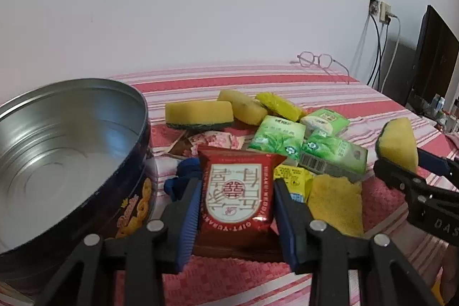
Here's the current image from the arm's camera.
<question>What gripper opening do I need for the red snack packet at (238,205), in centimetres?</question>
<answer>Something like 3.2 cm.</answer>
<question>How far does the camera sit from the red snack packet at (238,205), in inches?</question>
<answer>Around 3.6 in.</answer>
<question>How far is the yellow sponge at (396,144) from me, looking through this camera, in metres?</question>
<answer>Its depth is about 0.146 m.</answer>
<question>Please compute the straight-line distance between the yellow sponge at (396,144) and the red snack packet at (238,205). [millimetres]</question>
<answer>Roughly 144 mm.</answer>
